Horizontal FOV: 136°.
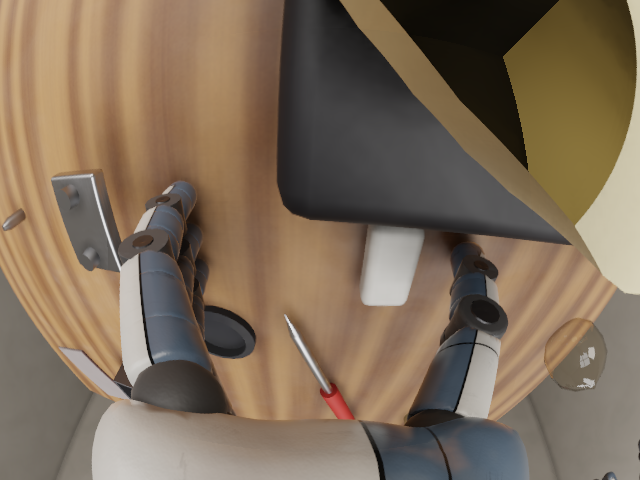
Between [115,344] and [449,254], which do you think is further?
[115,344]

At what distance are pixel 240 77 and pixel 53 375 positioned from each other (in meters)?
1.785

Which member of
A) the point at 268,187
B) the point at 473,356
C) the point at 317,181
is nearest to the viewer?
the point at 473,356

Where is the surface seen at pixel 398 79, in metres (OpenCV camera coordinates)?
(0.023, -0.048, 0.068)

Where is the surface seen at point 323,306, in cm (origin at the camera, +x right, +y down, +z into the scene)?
(0.2, 4.1, 16.5)

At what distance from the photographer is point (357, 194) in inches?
3.50

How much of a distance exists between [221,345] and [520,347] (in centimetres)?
27.2

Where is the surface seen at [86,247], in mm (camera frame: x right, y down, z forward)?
(-112, 4, 96)

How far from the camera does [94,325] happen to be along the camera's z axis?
0.204m

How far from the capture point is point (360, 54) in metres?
0.065

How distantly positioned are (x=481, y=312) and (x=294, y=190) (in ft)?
0.260

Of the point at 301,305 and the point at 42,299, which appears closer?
the point at 301,305

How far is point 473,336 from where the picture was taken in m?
0.073

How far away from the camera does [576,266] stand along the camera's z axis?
14.5 centimetres

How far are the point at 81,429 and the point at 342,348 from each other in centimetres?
193.2

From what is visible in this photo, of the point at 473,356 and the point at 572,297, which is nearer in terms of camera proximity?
the point at 473,356

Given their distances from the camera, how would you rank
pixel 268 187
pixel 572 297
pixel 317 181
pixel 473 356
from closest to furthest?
pixel 473 356
pixel 317 181
pixel 268 187
pixel 572 297

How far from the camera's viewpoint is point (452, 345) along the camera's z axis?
0.244ft

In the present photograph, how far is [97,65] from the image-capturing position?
0.087m

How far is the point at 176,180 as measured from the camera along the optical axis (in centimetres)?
12.4

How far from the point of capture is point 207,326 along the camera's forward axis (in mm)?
182

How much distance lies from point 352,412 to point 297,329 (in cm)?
16.8
